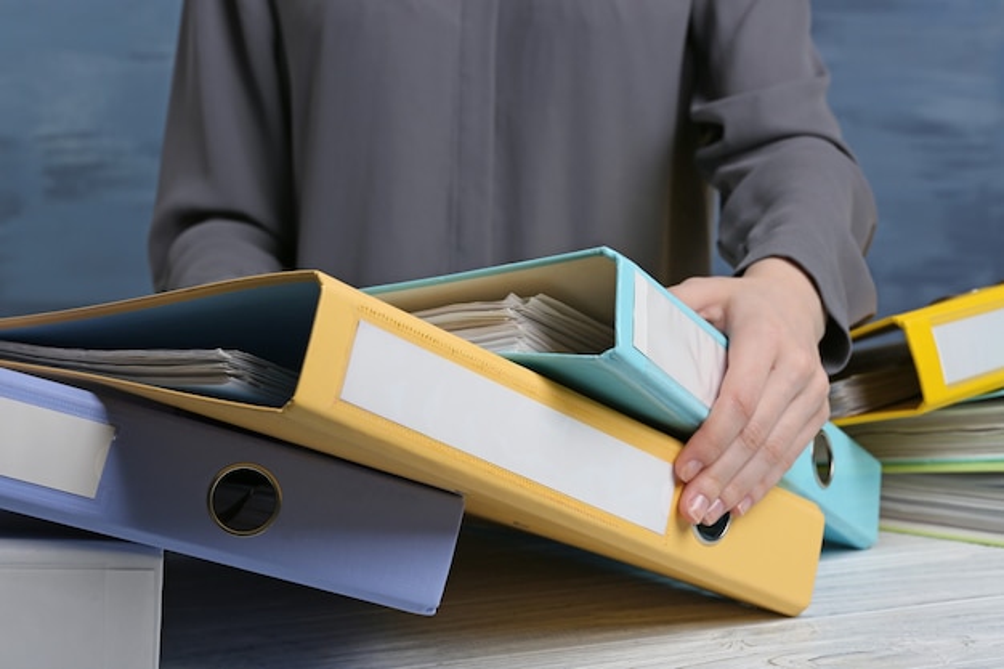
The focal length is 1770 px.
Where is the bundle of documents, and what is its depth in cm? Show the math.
Pixel: (522, 324)
Endpoints: (416, 313), (613, 334)
Size in the image = √((613 - 416)² + (334 - 313)²) = 198 px
Real size ≈ 12.0 cm
Depth = focal length × real size / size in the image = 1770 × 12.0 / 198 = 107.3 cm
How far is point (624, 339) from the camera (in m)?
1.023
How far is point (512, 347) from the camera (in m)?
1.060
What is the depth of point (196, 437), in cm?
98.1
